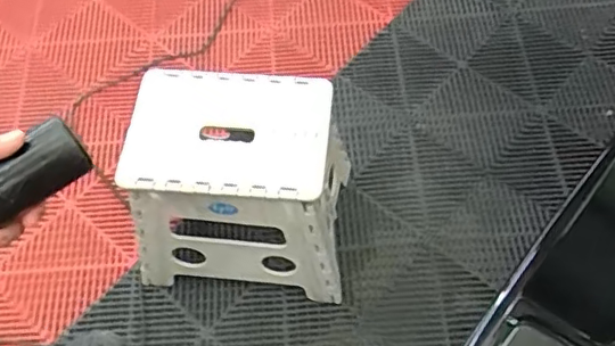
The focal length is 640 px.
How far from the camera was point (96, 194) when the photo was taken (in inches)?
50.25

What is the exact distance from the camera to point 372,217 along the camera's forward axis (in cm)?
122.3

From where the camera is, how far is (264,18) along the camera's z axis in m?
1.473

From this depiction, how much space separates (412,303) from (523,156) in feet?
1.245

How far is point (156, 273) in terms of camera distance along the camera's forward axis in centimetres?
111.6

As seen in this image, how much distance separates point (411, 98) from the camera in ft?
4.443

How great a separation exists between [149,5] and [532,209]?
37.58 inches

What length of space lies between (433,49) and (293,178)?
0.651 m

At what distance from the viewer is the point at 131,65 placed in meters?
1.422

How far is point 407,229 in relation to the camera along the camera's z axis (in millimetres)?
1203

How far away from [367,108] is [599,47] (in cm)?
52.7

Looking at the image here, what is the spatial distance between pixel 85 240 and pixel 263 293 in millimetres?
356

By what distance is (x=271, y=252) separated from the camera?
1.045m

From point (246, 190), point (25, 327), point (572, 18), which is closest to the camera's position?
point (246, 190)

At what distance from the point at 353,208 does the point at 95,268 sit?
49.7 cm

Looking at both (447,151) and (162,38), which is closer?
(447,151)

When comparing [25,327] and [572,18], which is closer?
[25,327]

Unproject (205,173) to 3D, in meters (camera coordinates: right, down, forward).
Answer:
(-0.148, 0.001, 0.926)

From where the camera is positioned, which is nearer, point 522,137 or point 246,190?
point 246,190

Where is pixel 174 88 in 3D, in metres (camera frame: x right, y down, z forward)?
(-0.209, -0.134, 1.010)

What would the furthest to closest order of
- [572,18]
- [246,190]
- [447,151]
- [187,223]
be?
1. [572,18]
2. [447,151]
3. [187,223]
4. [246,190]

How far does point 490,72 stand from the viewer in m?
1.391

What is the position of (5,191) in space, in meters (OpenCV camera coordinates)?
(-0.218, 0.014, 0.461)
